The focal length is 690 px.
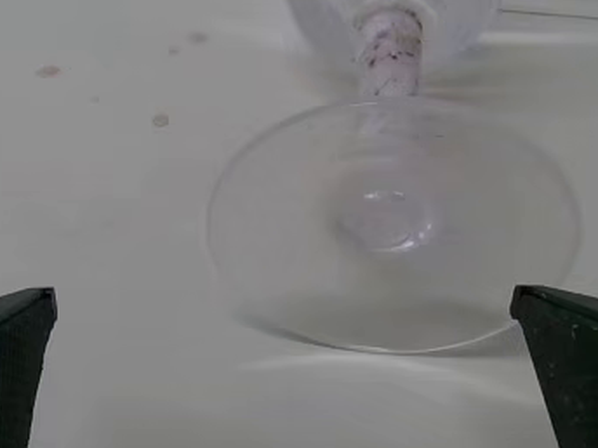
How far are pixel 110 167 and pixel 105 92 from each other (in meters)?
0.04

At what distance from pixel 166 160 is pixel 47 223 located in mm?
38

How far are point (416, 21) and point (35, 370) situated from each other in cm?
15.1

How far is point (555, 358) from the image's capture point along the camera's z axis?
0.10 meters

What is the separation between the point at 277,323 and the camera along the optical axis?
0.547 feet

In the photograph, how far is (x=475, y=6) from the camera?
0.21 metres

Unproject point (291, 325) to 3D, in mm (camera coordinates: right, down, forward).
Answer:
(-2, 25, 167)

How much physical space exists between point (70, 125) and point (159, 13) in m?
0.06

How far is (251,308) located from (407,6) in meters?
0.10

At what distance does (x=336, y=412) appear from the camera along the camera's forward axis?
0.14 m

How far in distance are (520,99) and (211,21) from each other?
10.5 cm

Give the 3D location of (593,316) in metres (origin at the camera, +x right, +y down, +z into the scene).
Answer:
(0.036, 0.012, 0.090)

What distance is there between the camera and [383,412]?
14.3 cm

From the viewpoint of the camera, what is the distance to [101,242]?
173mm

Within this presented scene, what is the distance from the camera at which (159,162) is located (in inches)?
7.60

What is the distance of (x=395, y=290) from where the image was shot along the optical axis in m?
0.16

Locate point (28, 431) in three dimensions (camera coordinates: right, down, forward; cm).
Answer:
(-3.5, 2.7, 8.4)

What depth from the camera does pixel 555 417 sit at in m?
0.10
